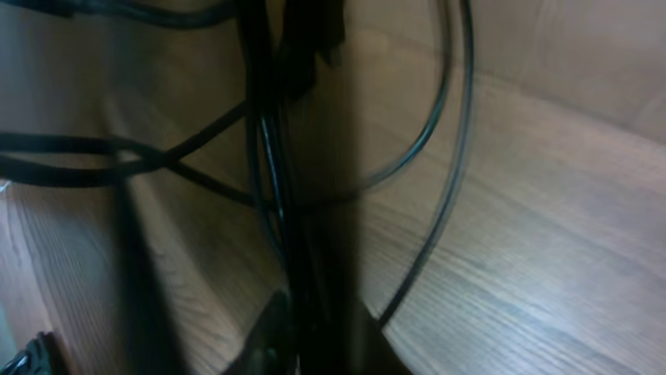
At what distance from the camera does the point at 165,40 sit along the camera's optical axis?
80.4cm

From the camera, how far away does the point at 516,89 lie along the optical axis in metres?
0.49

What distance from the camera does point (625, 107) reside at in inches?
16.16

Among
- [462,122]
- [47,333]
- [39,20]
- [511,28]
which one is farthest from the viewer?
[39,20]

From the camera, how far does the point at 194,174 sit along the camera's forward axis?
1.948ft

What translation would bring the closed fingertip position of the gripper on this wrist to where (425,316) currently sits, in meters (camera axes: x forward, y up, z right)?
(0.301, -0.119, 0.112)

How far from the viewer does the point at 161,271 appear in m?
0.53

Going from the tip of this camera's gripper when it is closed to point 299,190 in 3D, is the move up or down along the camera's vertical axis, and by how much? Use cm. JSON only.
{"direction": "up", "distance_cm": 2.8}

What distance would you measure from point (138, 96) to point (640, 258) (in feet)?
2.92

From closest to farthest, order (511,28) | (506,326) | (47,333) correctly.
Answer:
1. (506,326)
2. (511,28)
3. (47,333)

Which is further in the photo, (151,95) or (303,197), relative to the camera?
(151,95)

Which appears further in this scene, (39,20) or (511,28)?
(39,20)

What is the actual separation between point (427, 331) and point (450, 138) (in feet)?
0.87

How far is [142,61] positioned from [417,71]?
0.65 meters

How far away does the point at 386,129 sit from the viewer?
1.726 ft

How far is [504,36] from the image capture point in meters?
0.45

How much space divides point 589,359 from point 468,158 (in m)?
0.26

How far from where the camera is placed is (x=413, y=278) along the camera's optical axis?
41.9 cm

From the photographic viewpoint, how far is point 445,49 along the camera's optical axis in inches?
21.49

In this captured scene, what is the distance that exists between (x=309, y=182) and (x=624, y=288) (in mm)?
400

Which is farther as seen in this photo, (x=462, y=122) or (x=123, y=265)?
(x=123, y=265)

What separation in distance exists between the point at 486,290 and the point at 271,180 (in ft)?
1.12

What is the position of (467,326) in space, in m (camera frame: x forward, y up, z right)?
(0.380, -0.159, 0.156)

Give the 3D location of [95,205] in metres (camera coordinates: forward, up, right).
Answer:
(0.629, -0.037, -0.442)

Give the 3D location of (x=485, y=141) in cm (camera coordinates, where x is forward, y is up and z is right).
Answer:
(47.3, 6.3, 21.9)

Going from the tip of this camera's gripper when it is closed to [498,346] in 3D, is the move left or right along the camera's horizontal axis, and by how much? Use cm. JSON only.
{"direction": "right", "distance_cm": 18.4}

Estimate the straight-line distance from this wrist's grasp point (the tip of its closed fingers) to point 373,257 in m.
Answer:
0.36
